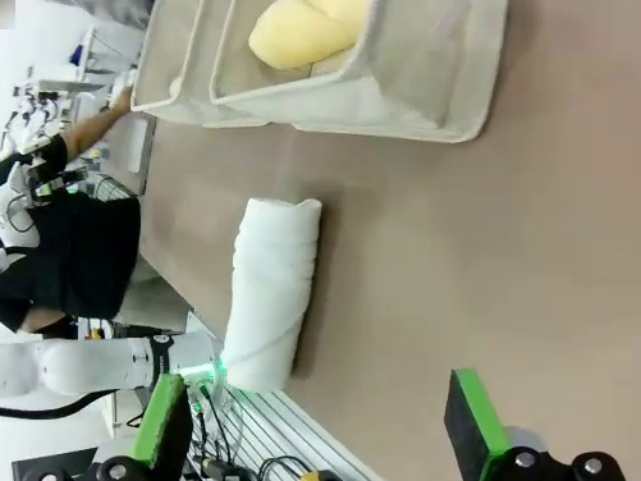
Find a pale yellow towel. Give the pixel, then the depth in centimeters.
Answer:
(314,12), 41.6 centimeters

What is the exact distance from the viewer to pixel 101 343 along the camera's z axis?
2.833ft

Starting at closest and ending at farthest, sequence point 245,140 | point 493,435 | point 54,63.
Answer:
point 493,435 < point 245,140 < point 54,63

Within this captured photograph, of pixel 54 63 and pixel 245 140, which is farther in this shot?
pixel 54 63

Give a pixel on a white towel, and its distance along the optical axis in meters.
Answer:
(273, 289), 0.469 meters

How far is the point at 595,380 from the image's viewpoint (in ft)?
0.838

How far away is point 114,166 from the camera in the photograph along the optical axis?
209.5cm

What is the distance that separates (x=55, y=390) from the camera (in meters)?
0.762

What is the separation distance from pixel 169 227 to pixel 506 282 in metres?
0.736

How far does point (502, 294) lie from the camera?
321 mm

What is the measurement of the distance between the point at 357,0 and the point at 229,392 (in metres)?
0.809

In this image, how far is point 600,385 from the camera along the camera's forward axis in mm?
251

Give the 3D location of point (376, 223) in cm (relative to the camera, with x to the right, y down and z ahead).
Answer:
(5.3, -1.6, 43.4)

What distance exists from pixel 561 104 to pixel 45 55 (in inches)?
202.52

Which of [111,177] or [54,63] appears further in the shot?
[54,63]

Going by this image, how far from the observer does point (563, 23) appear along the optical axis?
0.939 ft

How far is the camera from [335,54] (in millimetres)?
494

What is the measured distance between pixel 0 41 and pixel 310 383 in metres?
5.092

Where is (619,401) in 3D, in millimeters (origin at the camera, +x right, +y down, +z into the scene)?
(190, 100, 239)
